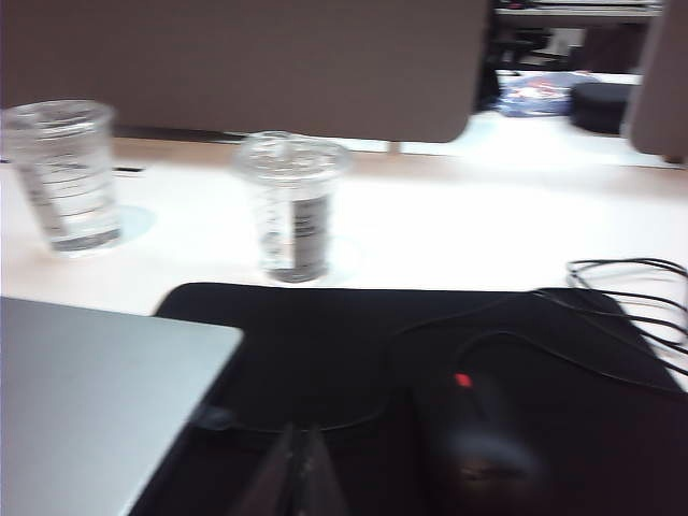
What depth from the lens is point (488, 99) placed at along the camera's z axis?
0.890 m

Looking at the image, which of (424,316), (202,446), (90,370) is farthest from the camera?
(424,316)

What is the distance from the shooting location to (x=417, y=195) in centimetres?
57.2

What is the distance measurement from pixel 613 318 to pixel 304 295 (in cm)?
23.0

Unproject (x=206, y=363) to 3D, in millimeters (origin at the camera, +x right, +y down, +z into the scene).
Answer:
(-85, 63, 289)

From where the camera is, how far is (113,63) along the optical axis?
0.696 meters

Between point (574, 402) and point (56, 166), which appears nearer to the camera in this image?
point (574, 402)

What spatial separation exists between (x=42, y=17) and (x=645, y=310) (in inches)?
31.85

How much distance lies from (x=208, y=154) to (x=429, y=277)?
1.362 ft

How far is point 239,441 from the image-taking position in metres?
0.263

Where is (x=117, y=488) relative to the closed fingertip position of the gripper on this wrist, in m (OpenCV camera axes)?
(-0.096, 0.067, 0.125)

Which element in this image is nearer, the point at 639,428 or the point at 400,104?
the point at 639,428

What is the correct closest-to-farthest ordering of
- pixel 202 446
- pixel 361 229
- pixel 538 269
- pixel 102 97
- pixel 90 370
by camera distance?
pixel 202 446, pixel 90 370, pixel 538 269, pixel 361 229, pixel 102 97

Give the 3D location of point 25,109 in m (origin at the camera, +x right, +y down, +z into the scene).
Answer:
(-0.277, -0.126, 0.417)

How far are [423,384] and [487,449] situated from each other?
5.7 cm

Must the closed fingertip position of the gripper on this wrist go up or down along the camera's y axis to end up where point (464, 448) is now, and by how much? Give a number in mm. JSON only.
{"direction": "down", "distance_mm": 53}

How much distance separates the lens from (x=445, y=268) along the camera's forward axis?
1.413 ft

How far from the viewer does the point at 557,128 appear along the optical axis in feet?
2.649

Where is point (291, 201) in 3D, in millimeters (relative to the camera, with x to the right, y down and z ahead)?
(-43, -40, 357)

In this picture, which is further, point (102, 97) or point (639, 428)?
point (102, 97)

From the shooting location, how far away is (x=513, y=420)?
24.9cm

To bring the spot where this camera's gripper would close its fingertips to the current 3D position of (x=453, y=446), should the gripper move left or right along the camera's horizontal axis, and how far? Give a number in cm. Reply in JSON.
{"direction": "right", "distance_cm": 5.8}

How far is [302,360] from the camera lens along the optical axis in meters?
0.317

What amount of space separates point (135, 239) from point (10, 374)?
0.209 m

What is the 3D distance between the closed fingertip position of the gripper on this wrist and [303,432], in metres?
0.182

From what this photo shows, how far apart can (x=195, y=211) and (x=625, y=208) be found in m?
0.472

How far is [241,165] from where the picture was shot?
0.356m
